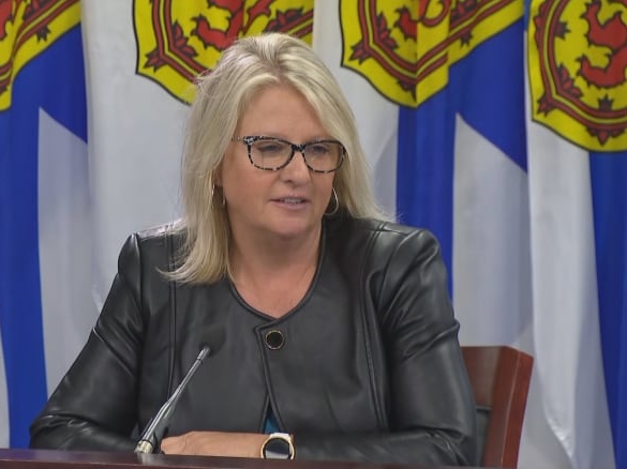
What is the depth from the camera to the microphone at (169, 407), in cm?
531.2
